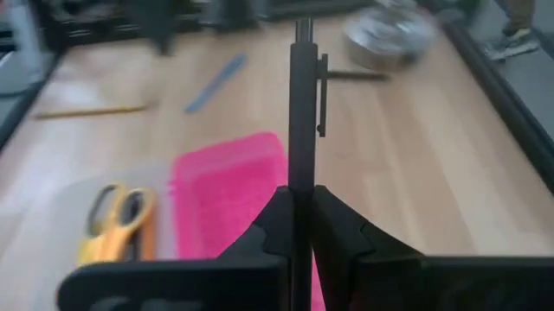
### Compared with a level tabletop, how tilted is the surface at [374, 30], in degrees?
17

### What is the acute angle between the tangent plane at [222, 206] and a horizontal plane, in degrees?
0

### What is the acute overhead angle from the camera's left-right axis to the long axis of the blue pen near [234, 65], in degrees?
61

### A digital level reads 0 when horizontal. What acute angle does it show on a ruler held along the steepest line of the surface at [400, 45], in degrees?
18

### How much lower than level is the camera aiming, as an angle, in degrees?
55

